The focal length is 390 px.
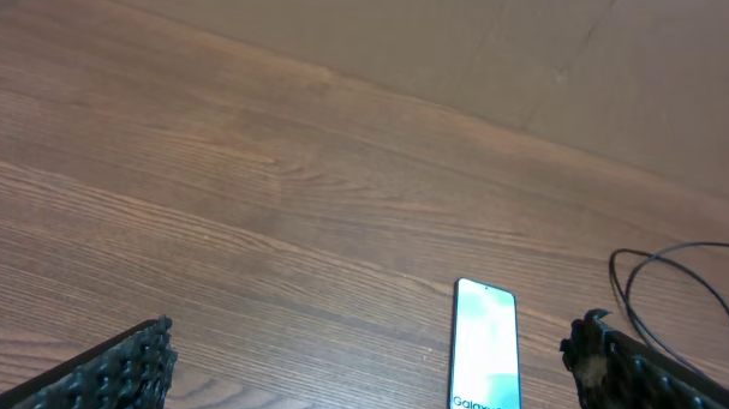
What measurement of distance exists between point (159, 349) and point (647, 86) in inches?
30.76

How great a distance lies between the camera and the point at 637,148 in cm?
71.9

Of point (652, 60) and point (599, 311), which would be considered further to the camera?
point (652, 60)

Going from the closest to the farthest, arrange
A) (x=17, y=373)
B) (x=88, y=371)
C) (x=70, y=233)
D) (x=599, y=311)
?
(x=88, y=371), (x=17, y=373), (x=70, y=233), (x=599, y=311)

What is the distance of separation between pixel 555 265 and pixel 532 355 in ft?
0.482

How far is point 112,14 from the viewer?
0.636 meters

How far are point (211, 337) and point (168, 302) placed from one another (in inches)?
2.20

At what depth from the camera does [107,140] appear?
18.71 inches

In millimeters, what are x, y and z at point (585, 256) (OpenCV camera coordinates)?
(317, 74, 562)

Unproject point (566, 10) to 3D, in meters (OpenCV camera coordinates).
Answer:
(0.297, -0.287, 0.575)

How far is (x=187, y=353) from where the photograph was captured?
1.157 feet

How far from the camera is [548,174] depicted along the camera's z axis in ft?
2.167

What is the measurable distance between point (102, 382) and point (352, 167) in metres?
0.494

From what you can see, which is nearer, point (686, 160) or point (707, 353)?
point (707, 353)

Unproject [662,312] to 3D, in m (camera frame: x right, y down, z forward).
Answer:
(0.406, 0.148, 0.532)

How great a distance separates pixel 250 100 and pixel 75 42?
0.274 meters

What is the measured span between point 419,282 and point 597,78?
18.47 inches

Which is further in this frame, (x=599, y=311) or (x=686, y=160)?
(x=686, y=160)

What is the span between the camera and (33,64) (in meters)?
0.523

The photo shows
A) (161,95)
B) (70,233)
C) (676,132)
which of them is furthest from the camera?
(676,132)

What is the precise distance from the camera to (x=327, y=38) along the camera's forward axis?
658 millimetres

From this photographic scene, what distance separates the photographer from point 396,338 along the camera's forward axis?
413mm

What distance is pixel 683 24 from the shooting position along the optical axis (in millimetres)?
566
